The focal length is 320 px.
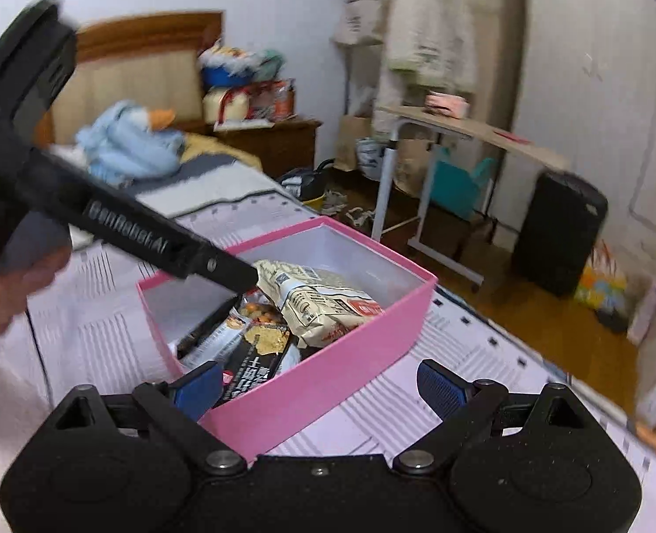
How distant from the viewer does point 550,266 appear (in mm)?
1250

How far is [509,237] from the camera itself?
1532 mm

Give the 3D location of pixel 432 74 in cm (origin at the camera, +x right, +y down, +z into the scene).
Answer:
(45.6, -84.6, 121.1)

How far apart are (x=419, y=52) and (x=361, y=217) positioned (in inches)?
33.04

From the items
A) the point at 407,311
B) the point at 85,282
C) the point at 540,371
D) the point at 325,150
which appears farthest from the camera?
the point at 325,150

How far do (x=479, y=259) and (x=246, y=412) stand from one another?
149.1 centimetres

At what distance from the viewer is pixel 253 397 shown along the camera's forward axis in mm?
222

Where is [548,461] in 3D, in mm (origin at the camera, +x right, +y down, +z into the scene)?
(45, 37, 45)

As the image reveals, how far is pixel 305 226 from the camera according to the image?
1.537 feet

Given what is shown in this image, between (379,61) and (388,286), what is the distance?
5.653 feet

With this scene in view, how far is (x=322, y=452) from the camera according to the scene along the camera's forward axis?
289 mm

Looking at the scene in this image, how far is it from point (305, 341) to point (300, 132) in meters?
1.188

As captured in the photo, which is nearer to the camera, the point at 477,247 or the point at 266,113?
the point at 266,113

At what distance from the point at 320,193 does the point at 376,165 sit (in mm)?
524

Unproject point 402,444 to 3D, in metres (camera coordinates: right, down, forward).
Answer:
(0.079, 0.184, 0.299)

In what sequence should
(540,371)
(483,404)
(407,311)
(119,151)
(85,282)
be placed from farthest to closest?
(119,151)
(85,282)
(540,371)
(407,311)
(483,404)

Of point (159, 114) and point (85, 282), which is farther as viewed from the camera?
point (159, 114)

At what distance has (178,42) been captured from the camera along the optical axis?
101.7 cm

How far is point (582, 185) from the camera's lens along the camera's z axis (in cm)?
106.6

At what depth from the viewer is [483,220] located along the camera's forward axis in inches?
56.40

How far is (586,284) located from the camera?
1.213 m

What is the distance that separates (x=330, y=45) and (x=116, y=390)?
1.877 metres

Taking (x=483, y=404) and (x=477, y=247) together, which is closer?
(x=483, y=404)
